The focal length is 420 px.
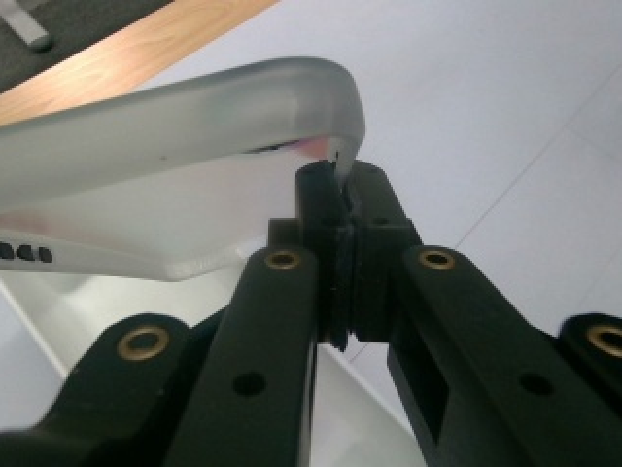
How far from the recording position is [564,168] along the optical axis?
14.30 inches

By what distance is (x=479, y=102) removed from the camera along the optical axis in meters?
0.39

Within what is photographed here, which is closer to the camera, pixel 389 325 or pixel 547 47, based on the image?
pixel 389 325

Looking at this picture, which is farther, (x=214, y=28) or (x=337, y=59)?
(x=214, y=28)

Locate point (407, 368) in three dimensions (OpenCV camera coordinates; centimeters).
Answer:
(1.9, 2.6, 8.2)

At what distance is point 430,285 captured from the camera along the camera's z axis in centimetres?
7.4

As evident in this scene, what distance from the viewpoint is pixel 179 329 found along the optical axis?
6.5cm

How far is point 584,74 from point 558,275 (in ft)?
0.75

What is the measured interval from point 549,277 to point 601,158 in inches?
5.36

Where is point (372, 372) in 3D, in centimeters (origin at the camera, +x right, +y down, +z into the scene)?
(4.0, 9.2, 27.9)

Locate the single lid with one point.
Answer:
(138, 137)

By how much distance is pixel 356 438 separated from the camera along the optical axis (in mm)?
258

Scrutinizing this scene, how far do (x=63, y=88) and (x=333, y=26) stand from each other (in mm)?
270

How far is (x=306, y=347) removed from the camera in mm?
60

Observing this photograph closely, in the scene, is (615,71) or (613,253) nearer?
(613,253)

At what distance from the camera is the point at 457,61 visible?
416 mm

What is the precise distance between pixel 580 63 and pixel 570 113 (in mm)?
74

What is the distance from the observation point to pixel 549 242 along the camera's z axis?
330 mm
